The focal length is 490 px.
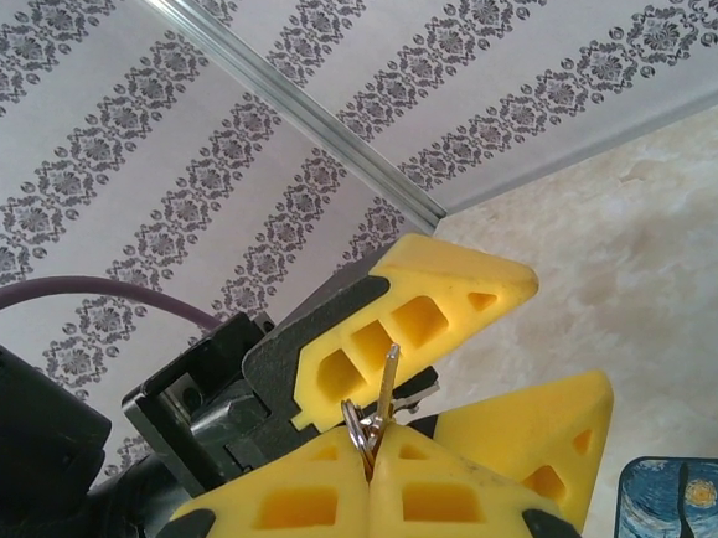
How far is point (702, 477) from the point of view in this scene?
0.724 feet

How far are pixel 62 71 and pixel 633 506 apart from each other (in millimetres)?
767

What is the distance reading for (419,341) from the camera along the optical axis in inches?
4.40

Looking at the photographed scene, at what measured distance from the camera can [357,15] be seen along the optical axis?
0.614m

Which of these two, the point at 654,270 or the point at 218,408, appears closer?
the point at 218,408

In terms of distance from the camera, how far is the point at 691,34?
0.457 metres

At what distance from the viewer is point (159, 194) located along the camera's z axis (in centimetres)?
67.8

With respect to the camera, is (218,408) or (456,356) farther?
(456,356)

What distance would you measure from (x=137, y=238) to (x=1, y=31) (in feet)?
0.996

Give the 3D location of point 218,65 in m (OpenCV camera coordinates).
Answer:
(-0.215, -0.313, 0.751)

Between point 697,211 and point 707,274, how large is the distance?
0.070 m

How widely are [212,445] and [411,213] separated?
0.770 metres

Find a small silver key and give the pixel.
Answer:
[390,372]

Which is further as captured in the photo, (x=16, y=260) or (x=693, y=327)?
(x=16, y=260)

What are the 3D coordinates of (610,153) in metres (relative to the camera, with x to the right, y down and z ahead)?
(0.287, -0.132, 0.548)

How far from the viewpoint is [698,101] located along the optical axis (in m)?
0.487

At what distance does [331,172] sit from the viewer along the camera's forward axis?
81.6 centimetres

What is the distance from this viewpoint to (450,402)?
0.525 meters
